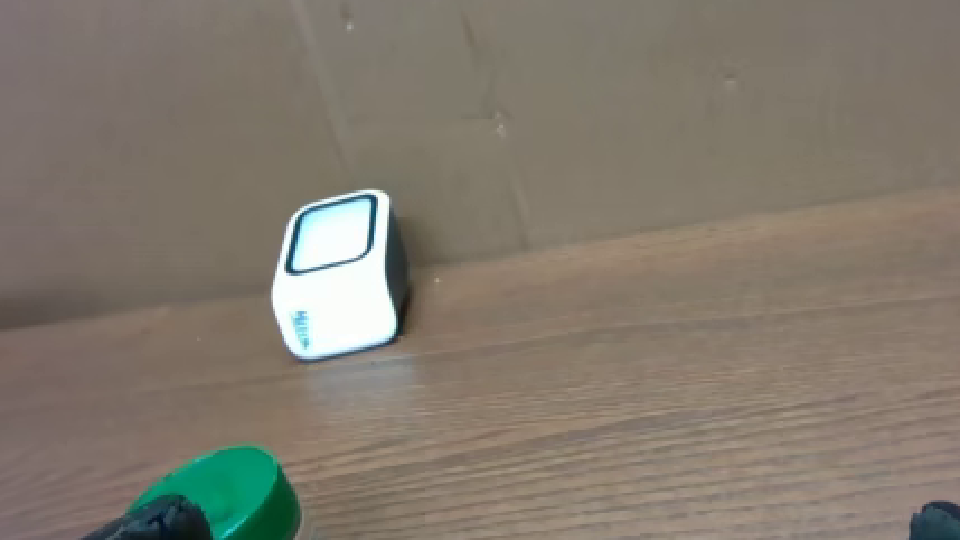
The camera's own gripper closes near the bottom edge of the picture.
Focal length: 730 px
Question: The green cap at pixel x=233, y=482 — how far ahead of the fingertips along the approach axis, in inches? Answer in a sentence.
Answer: The approach depth from the fingertips to the green cap at pixel x=233, y=482 is about 6.2in.

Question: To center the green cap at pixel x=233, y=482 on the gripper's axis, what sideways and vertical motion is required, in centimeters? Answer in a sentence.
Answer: It's 13.4cm to the left and 13.0cm down in the gripper's frame.

